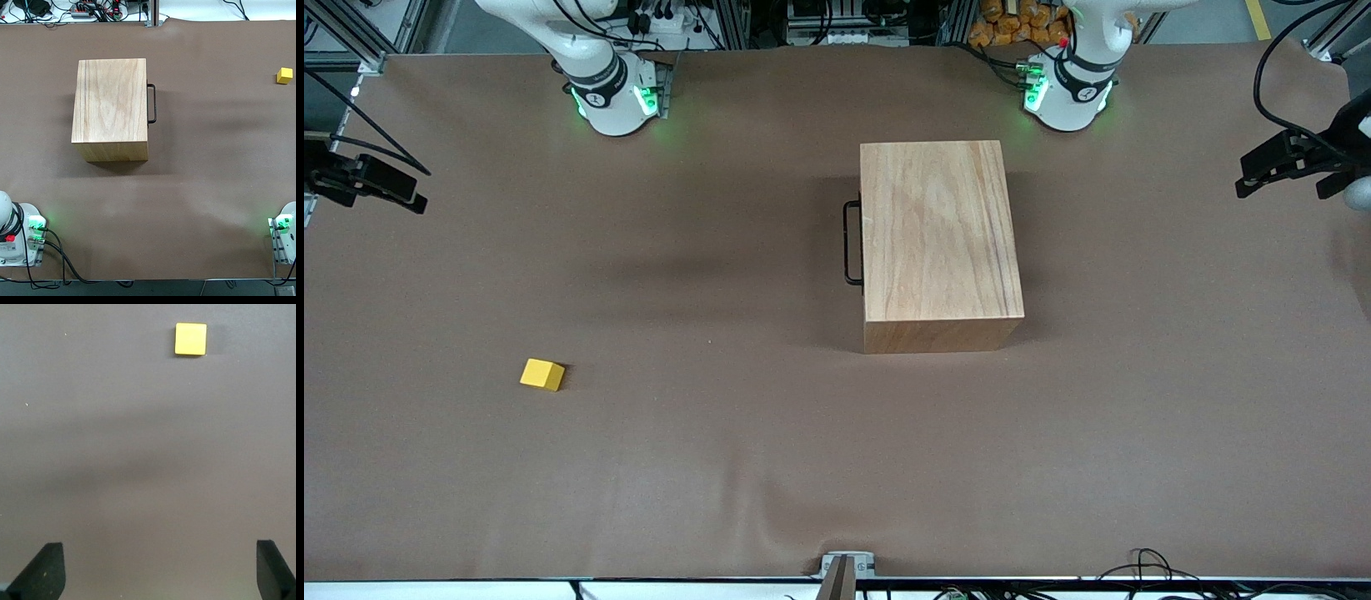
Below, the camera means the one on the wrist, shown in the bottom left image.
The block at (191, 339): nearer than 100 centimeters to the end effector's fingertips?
Yes
